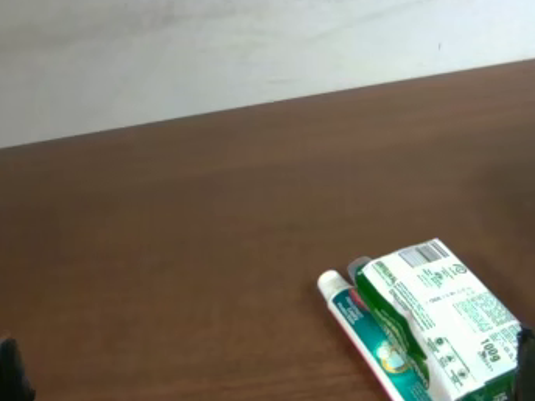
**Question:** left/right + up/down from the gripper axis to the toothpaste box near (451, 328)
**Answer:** 8.5cm to the right; 9.5cm down

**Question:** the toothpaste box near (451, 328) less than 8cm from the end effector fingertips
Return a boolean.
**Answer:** False

